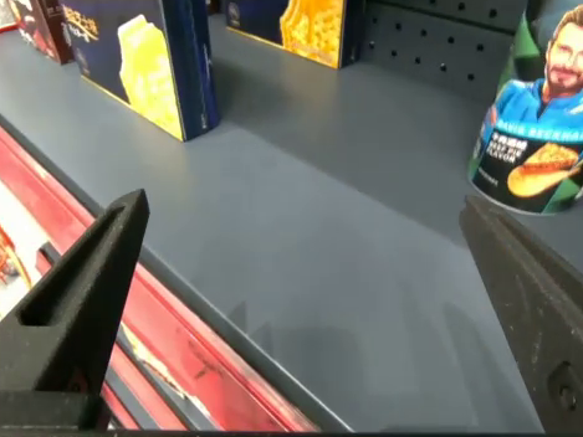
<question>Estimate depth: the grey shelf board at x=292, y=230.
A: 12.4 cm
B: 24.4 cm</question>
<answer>B</answer>
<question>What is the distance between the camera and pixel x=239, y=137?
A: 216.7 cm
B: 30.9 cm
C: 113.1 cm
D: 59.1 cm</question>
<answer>B</answer>
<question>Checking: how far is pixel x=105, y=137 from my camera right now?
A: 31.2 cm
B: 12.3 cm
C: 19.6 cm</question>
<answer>A</answer>
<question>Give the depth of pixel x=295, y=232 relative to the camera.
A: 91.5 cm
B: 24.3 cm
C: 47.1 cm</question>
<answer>B</answer>
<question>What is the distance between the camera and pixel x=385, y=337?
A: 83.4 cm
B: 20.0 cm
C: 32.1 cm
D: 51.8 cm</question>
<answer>B</answer>
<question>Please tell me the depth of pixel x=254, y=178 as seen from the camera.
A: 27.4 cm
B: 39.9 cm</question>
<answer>A</answer>
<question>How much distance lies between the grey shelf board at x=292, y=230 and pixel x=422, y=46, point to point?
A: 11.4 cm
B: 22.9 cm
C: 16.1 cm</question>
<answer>B</answer>
